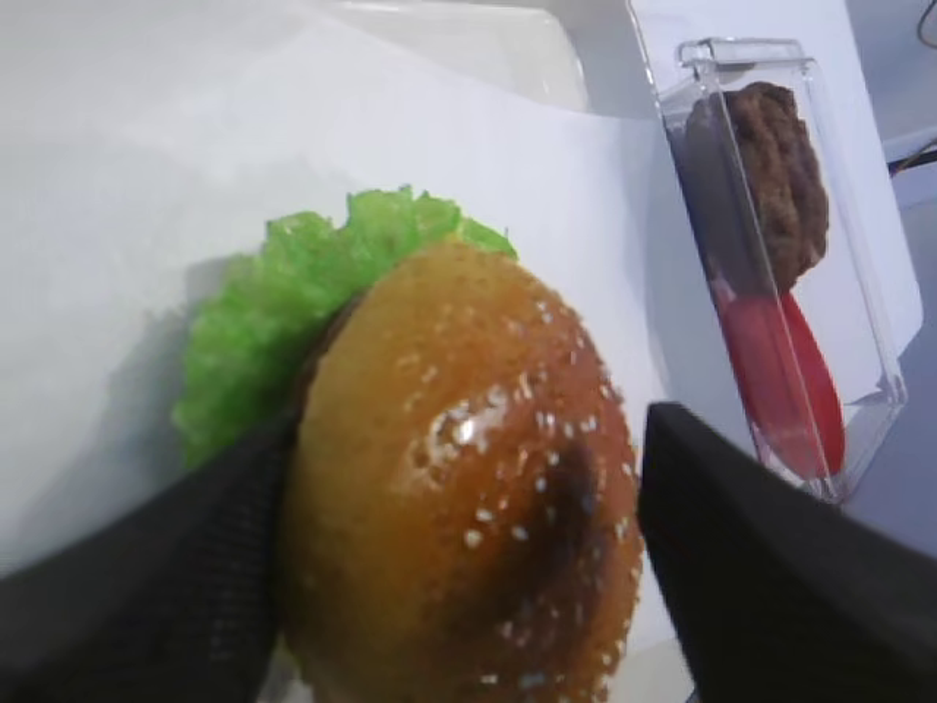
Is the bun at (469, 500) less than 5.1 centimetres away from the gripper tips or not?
yep
